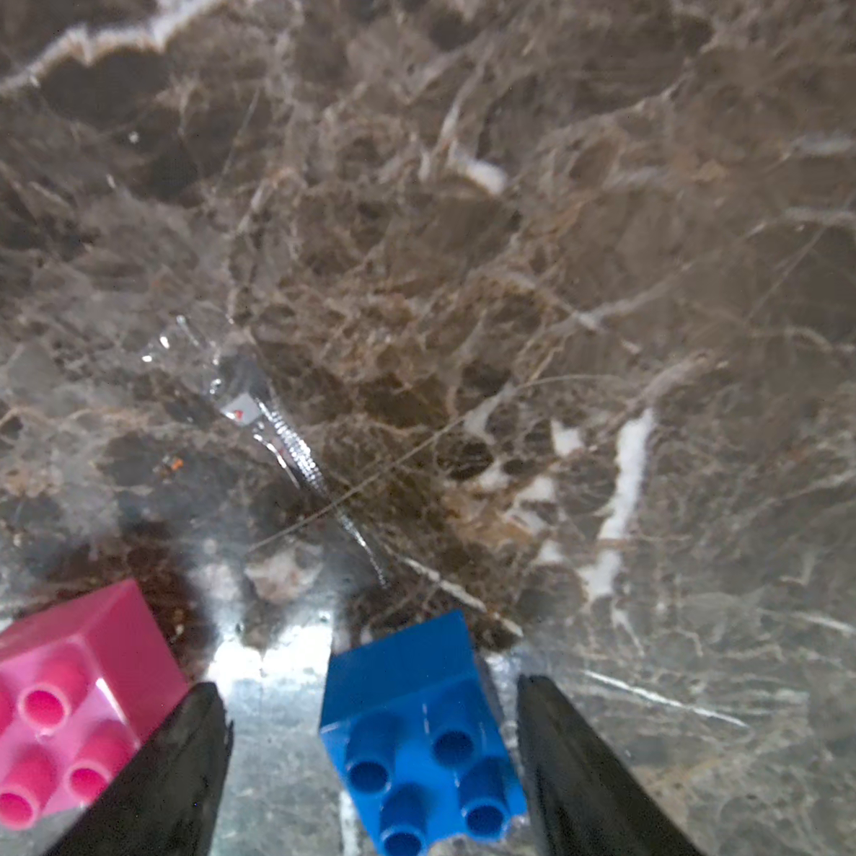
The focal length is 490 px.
Aligning the TCP with the pink brick requires a shift to the left.
The picture puts the pink brick at a depth of 8.8 cm.
In the end effector frame, the vertical misalignment between the approach axis and the pink brick is 0.7 cm up.
